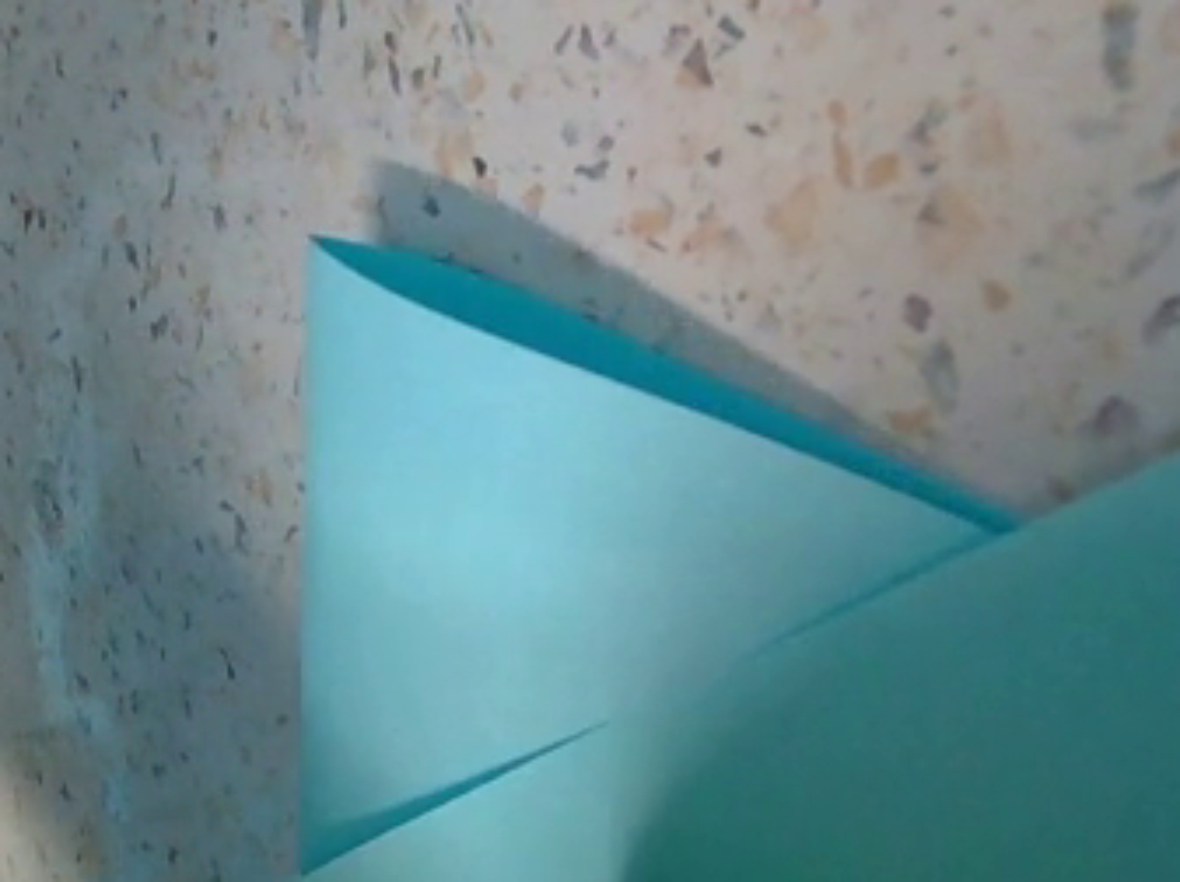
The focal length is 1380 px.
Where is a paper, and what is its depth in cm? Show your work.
Pixel: (558, 523)
Endpoints: (451, 268), (657, 690)
Size in pixels = √((657 - 451)² + (690 - 268)²) = 470 px
Real size ≈ 3.3 cm
Distance from the camera = focal length × real size / size in pixels = 1380 × 3.3 / 470 = 9.7 cm
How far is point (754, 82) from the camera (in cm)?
7.5
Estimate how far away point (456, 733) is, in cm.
10.2
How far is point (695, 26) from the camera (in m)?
0.078
